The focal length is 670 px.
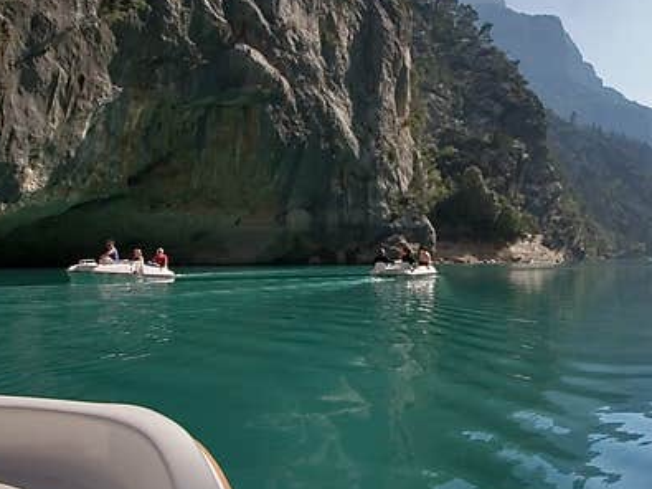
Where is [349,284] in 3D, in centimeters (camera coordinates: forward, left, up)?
(2096, -84, -129)

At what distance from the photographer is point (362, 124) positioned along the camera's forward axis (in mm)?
40160

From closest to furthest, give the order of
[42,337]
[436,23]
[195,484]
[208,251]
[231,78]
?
[195,484], [42,337], [231,78], [208,251], [436,23]

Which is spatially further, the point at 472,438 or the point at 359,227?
the point at 359,227

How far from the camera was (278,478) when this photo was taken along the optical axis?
421 centimetres

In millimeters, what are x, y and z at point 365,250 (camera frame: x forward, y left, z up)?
(41032, -2643, -419)

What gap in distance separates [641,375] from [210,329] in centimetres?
636

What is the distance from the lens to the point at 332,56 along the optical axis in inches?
1543

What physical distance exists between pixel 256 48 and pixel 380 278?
15.3 m

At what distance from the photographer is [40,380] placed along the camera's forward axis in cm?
698

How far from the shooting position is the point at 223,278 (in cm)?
2322

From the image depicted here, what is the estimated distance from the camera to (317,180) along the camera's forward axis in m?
37.8

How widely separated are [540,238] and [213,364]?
204 ft

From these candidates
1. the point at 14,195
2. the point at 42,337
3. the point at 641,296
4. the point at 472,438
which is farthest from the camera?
the point at 14,195

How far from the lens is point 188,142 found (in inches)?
1290

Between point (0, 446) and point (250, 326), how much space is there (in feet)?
27.4

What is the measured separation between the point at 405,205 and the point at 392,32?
35.4 ft

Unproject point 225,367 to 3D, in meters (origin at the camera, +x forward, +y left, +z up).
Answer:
(7.67, 1.07, -1.39)

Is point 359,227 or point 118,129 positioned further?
point 359,227

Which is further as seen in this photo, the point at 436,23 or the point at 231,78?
the point at 436,23

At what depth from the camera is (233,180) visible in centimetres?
3444

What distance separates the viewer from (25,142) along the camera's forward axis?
25.7 m

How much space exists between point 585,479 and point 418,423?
163 cm
